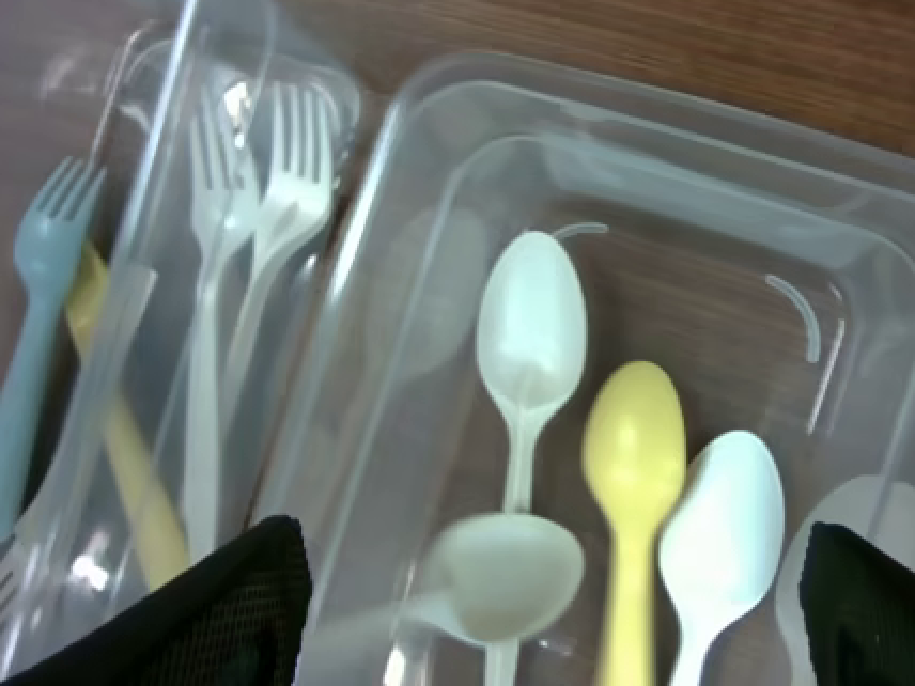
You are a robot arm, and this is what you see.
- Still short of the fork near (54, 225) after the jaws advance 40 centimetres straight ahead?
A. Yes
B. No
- B
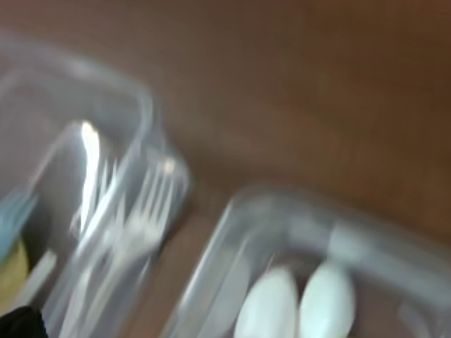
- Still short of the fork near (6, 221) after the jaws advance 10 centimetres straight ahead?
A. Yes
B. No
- A
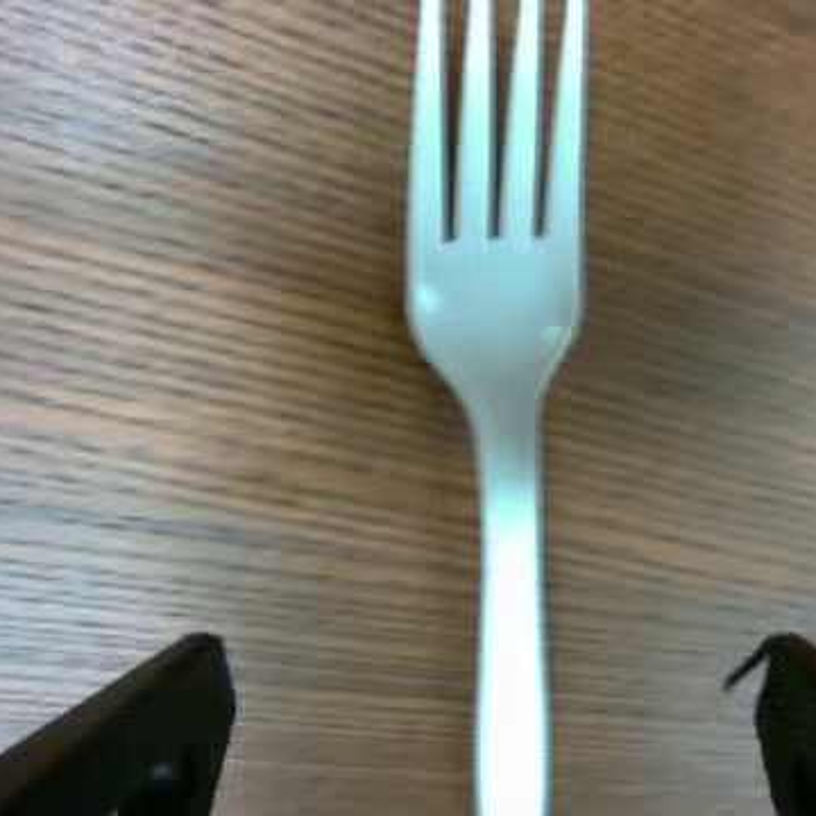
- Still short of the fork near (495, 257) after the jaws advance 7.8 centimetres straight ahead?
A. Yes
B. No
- B
